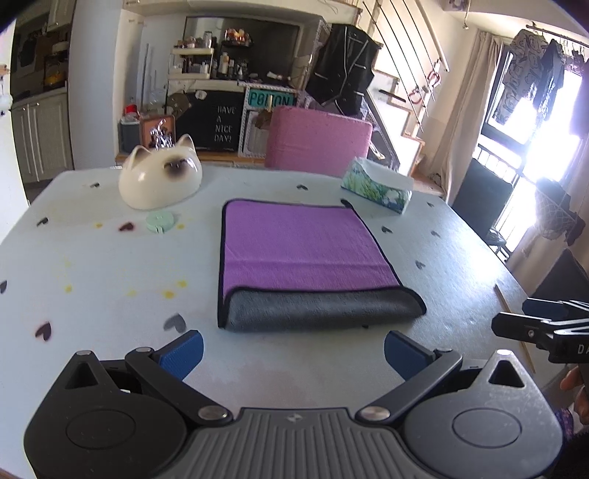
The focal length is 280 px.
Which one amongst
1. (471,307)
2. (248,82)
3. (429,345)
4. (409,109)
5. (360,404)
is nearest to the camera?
(360,404)

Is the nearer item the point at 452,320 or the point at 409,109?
the point at 452,320

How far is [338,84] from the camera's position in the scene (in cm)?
161.4

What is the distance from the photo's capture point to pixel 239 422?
56mm

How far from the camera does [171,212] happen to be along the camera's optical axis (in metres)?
0.464

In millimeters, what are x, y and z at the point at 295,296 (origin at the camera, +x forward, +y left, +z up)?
(359, -2, -37)

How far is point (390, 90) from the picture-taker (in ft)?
5.694

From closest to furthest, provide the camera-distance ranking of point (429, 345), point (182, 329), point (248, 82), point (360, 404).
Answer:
point (360, 404) < point (182, 329) < point (429, 345) < point (248, 82)

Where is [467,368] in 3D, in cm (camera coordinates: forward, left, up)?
(8.1, -6.4, -3.7)

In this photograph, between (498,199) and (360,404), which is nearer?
(360,404)

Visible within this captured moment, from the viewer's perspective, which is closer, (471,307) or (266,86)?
(471,307)

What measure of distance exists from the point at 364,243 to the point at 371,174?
0.221m

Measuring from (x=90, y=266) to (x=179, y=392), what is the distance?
380mm

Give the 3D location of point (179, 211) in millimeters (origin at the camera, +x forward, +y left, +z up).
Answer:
(472, 212, 106)

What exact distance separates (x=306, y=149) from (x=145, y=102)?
149.9 cm

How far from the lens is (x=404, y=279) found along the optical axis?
0.455 m

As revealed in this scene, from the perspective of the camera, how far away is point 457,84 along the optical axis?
205.1 centimetres

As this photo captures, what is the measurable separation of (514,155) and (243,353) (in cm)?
291.8

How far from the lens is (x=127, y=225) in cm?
41.4

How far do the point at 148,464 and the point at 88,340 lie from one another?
0.304 meters

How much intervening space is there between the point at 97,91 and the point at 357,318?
2224 mm

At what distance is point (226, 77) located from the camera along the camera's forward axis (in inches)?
62.82

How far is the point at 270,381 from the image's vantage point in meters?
0.277
